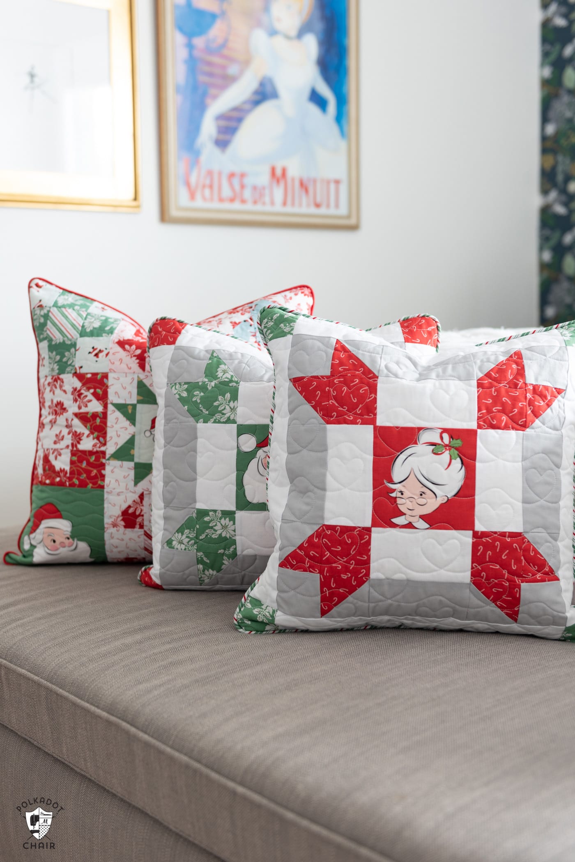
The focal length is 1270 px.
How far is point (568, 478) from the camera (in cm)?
186.7
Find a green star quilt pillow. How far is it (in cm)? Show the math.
Position in the image: (219, 454)
Edge pixels: (171, 588), (279, 324)
Apparent span = sqrt((279 - 171)**2 + (588 - 324)**2) = 285 px
Physical span ~ 47.0 cm
Depth = focal length * physical span / apparent span = 1270 * 47.0 / 285 = 209.4 cm
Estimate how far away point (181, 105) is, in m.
3.020
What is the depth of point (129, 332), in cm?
228.6
